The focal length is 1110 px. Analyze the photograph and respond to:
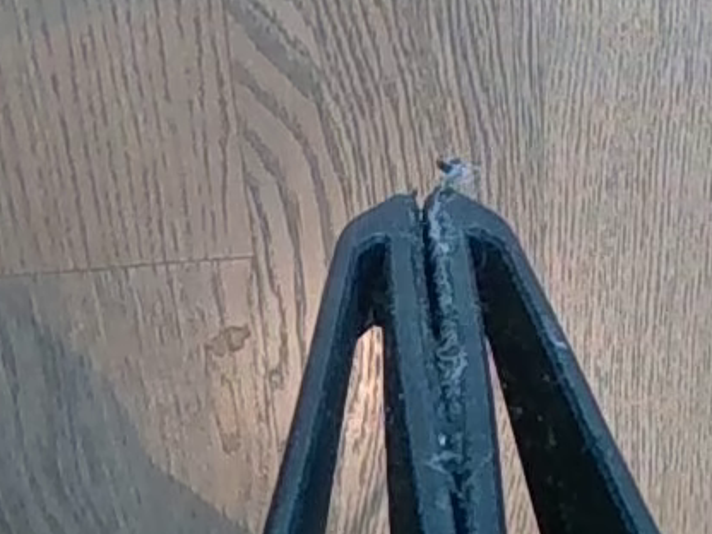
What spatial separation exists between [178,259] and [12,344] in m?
0.089

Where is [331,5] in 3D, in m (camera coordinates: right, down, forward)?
(-0.011, -0.103, 0.438)

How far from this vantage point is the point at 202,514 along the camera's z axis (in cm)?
53.5

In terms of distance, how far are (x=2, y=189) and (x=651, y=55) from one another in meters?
0.275

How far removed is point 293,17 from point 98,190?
0.366 feet

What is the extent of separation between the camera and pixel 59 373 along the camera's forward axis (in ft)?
1.652

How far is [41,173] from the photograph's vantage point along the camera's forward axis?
46.6cm

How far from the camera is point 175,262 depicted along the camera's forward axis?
48.1 cm

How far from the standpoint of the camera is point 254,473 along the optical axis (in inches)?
20.73

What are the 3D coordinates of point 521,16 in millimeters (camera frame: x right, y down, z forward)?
(64, -99, 439)

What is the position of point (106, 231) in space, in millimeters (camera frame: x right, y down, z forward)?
(-109, -15, 476)

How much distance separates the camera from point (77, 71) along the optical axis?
44.8 centimetres

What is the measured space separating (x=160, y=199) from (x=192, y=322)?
0.059m

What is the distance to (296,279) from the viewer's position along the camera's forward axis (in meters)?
0.485

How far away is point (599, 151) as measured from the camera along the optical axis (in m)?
0.460

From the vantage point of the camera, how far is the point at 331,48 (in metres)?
0.445

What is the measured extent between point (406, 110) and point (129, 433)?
0.659 ft
